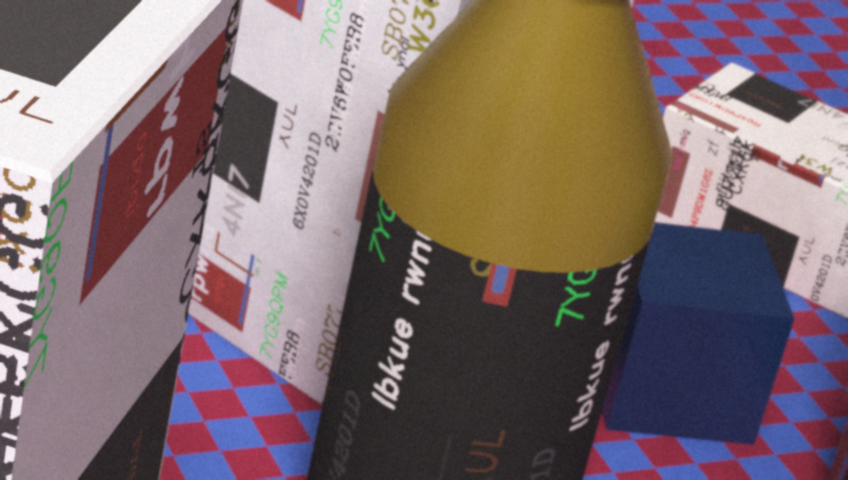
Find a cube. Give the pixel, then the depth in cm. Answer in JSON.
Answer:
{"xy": [700, 338], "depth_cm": 64.8}

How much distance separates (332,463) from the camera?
1.866ft

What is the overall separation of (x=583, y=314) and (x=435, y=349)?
1.25 inches

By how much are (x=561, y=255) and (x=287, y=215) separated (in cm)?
12.6

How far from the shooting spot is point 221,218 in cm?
64.9

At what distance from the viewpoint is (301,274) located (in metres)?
0.636

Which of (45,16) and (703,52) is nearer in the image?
(45,16)

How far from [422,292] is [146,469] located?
0.517 ft

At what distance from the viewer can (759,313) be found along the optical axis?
0.647m

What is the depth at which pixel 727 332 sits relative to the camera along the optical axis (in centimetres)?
64.8

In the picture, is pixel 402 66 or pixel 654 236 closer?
pixel 402 66

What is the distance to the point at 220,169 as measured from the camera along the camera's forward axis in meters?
0.644

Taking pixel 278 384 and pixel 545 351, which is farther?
pixel 278 384

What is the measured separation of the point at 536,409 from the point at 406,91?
2.88 inches

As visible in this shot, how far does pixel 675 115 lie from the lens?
0.737 m

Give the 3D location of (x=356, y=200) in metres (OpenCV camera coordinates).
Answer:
(-0.016, -0.009, 0.616)

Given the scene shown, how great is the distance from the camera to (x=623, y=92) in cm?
52.0

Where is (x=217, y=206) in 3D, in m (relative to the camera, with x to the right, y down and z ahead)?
(-0.052, -0.008, 0.649)
